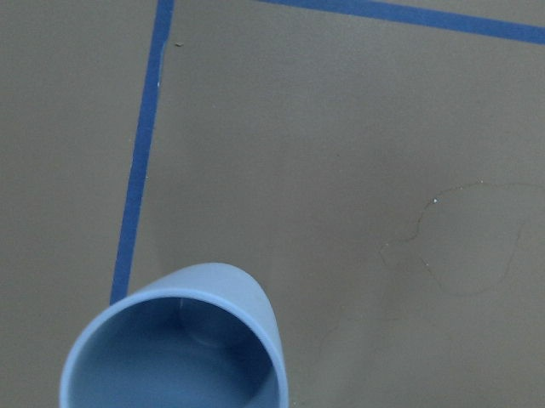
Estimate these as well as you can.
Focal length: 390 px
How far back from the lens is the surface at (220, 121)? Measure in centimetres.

23.7 cm

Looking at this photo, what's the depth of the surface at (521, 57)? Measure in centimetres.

23.3 cm

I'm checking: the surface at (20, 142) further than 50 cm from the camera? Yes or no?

No

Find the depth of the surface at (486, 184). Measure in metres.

0.237 m

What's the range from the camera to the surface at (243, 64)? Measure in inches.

9.2 in

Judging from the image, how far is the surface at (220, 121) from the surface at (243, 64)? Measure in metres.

0.037 m

